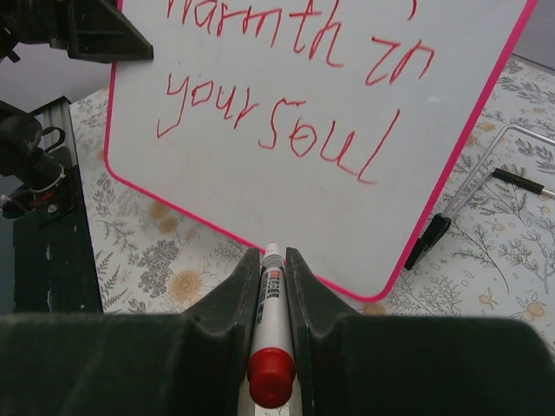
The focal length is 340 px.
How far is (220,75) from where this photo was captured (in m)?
0.320

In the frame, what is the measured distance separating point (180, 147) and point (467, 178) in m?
0.332

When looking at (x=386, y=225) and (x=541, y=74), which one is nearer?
(x=386, y=225)

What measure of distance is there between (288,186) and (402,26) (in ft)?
0.506

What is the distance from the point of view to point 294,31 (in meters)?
0.288

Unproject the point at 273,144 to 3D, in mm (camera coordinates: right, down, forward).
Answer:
(-4, -62, 311)

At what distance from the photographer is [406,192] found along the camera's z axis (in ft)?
0.888

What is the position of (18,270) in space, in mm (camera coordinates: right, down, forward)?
(-392, 89, 509)

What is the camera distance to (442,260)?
366mm

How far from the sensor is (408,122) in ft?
0.853

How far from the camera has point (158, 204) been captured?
1.712ft

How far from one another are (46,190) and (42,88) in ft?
1.098

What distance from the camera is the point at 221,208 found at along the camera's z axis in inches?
13.60

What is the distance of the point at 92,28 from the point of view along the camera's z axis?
337 mm

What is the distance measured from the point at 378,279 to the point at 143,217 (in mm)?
367

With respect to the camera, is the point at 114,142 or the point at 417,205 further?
the point at 114,142

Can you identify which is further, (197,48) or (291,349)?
(197,48)
